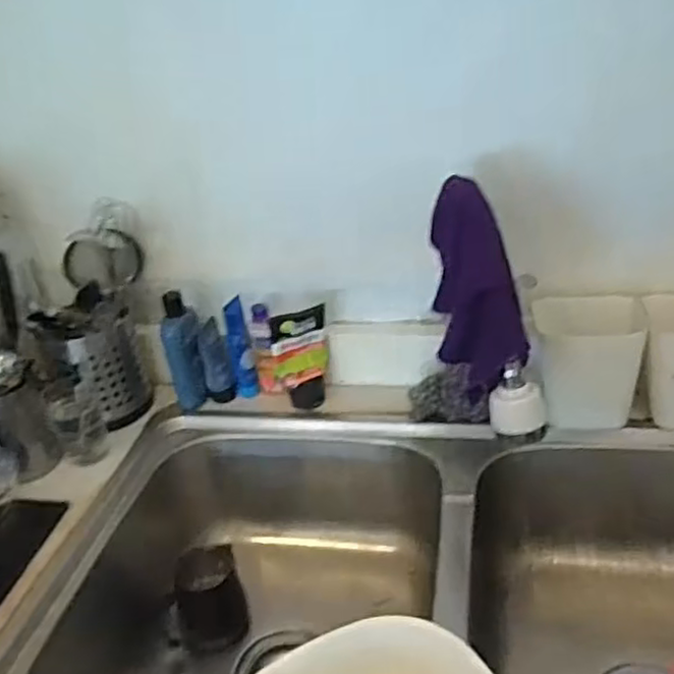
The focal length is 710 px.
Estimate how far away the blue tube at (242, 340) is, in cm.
91.4
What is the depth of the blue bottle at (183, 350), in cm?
92.0
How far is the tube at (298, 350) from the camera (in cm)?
89.0
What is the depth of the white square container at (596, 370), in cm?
80.9
